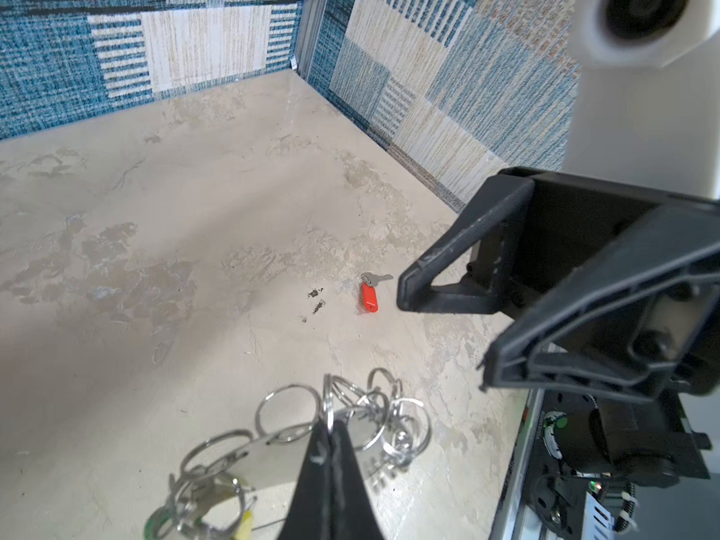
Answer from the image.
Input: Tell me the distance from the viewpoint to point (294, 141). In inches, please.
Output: Around 21.4 inches
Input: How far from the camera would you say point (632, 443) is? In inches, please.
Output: Around 13.3 inches
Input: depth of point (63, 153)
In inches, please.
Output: Around 13.7 inches
